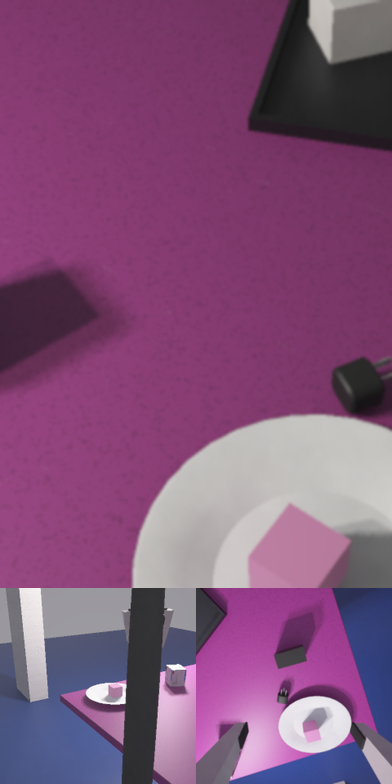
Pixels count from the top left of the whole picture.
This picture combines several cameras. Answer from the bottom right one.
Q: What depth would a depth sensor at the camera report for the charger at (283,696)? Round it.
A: ~14 inches.
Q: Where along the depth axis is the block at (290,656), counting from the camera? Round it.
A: ~11 inches.
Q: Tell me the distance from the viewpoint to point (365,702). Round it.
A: ~16 inches.
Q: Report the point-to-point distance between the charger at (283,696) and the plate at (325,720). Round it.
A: ~7 inches.
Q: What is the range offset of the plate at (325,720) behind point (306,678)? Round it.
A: ~2 inches.
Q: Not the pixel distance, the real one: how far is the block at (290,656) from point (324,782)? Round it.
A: ~76 inches.
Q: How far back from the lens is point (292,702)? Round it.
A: ~15 inches.
